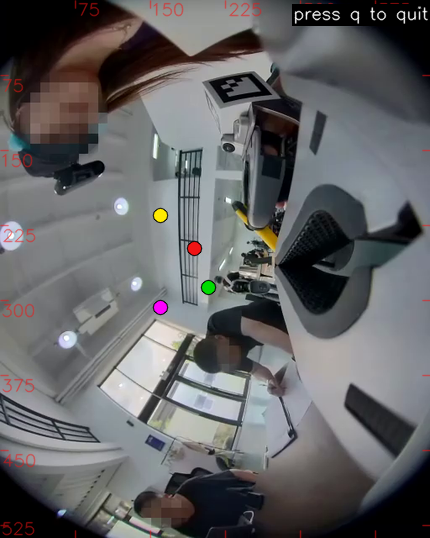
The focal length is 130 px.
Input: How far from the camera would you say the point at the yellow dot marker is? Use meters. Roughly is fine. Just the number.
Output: 4.1
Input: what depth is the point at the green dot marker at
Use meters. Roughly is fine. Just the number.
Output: 4.7
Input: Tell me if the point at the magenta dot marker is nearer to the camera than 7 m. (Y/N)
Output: Y.
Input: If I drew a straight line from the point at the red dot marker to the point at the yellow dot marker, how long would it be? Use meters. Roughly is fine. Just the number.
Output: 1.7
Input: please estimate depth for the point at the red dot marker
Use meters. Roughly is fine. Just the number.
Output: 4.3
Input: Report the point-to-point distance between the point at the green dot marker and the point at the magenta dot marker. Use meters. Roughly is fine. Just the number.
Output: 2.4
